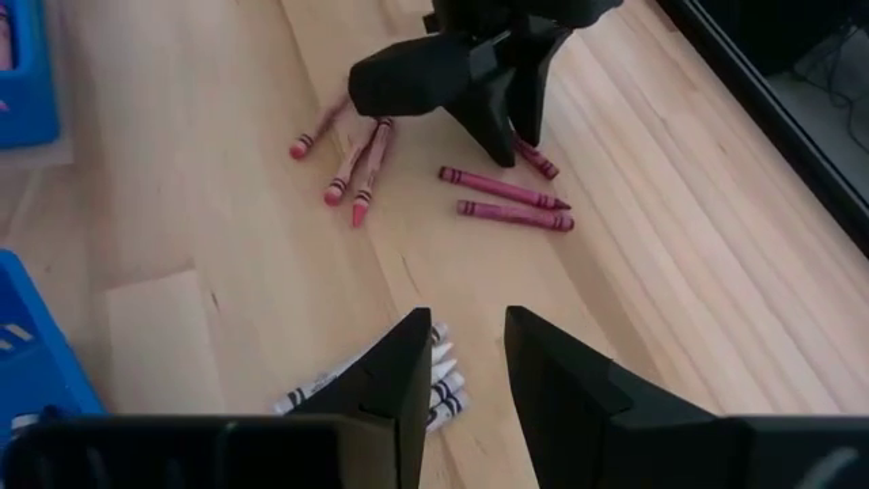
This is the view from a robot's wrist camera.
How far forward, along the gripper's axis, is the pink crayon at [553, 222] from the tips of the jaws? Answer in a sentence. Measured along the approach axis, the fingertips are short of the pink crayon at [553, 222] by 18.4 centimetres.
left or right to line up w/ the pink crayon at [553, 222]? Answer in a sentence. With the gripper as reference, the pink crayon at [553, 222] sits to the right.
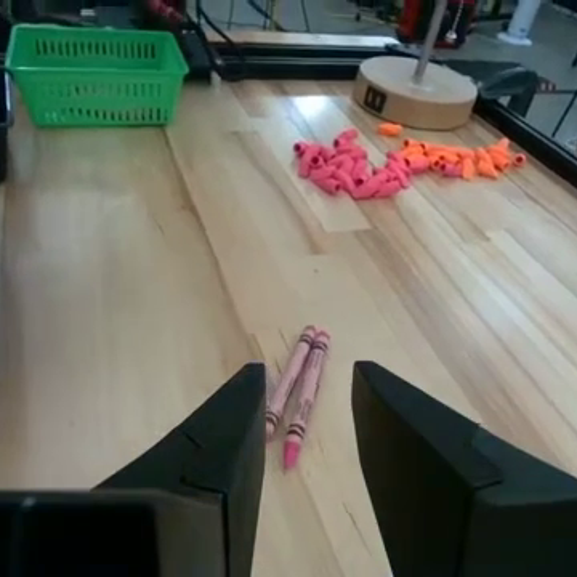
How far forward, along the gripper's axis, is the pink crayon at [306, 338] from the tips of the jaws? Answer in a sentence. Measured along the approach axis, the fingertips are short of the pink crayon at [306, 338] by 18.6 centimetres.
